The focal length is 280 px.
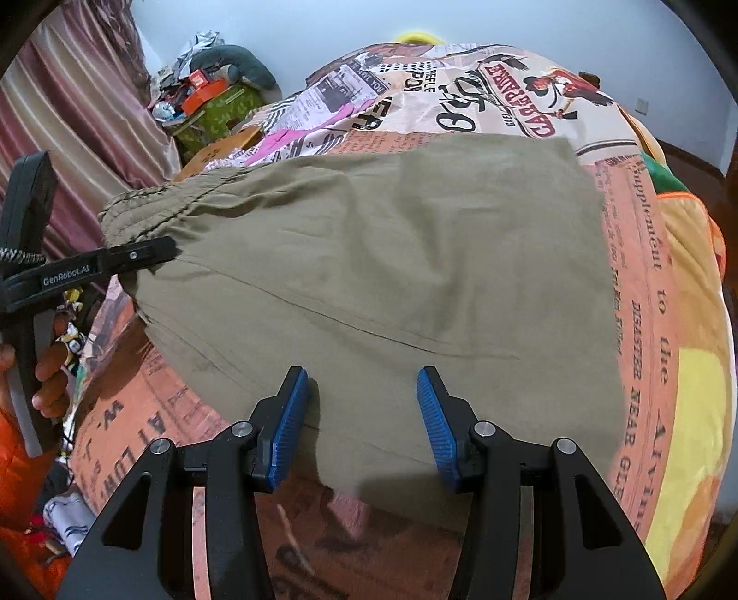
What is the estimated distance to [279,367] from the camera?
0.118 meters

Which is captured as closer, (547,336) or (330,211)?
(547,336)

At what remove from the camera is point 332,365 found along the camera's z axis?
118 millimetres

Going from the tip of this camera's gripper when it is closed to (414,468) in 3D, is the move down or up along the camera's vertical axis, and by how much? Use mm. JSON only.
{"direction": "down", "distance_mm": 23}

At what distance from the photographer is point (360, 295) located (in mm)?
135

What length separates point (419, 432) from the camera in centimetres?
9.9

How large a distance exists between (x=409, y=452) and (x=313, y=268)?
10.1 cm

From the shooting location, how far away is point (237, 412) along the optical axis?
11.3cm

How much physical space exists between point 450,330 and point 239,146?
2.827 ft

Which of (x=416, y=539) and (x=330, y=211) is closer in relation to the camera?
(x=416, y=539)

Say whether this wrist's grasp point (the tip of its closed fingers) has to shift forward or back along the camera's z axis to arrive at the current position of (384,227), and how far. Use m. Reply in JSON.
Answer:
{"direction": "forward", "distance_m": 0.028}

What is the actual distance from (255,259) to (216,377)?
0.238 ft

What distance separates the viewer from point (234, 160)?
1.602 feet

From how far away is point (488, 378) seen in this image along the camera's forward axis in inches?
4.12

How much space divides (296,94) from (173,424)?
3.891 feet

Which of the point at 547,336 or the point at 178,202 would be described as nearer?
the point at 547,336

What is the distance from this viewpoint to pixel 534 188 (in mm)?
156

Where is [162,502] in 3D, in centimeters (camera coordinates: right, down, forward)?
(-4.8, 4.7, 4.4)

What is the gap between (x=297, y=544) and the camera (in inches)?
3.16

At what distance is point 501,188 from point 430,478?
172mm

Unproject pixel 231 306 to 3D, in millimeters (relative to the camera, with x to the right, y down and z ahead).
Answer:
(-69, 0, 141)

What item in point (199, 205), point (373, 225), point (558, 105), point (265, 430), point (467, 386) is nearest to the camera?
point (265, 430)

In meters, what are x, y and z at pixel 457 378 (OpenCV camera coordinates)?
(0.039, 0.029, 0.107)

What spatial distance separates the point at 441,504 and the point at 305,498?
0.054m

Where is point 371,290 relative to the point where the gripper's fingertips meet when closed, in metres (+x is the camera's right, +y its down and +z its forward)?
(0.004, -0.044, 0.006)

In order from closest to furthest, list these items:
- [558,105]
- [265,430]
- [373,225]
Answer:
[265,430], [373,225], [558,105]

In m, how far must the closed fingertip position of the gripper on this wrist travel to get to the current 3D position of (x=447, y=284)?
0.061
